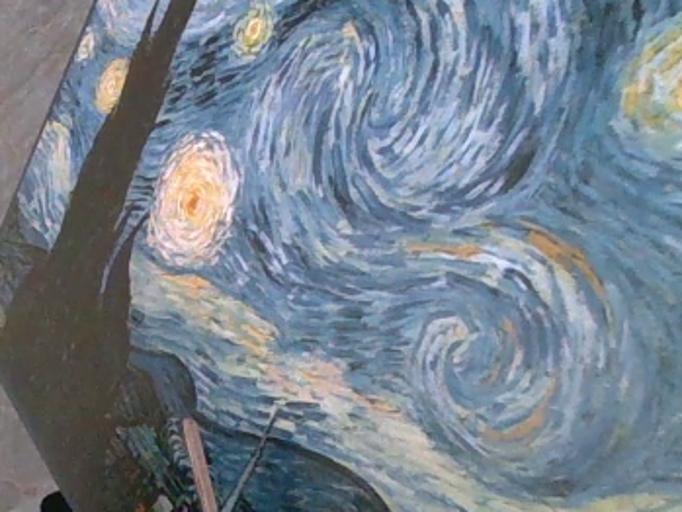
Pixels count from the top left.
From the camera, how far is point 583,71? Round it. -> 9 cm
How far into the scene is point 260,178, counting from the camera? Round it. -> 12 cm
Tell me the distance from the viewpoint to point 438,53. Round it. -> 10 cm
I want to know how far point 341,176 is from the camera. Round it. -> 11 cm
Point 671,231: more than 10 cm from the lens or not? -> nope
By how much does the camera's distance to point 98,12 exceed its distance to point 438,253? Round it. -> 6 cm
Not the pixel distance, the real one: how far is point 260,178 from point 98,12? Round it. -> 7 cm
